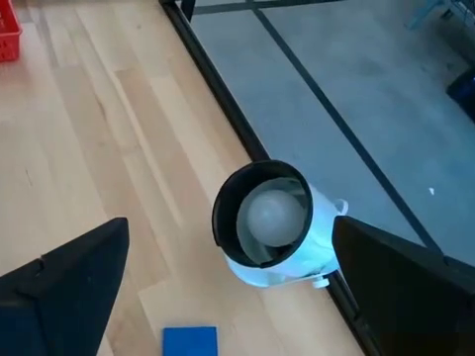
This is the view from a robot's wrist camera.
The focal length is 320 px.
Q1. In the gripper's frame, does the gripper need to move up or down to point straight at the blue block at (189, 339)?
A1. down

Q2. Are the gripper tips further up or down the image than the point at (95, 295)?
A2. up

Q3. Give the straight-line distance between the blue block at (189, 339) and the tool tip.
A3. 30.9 centimetres

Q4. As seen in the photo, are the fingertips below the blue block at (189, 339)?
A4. no

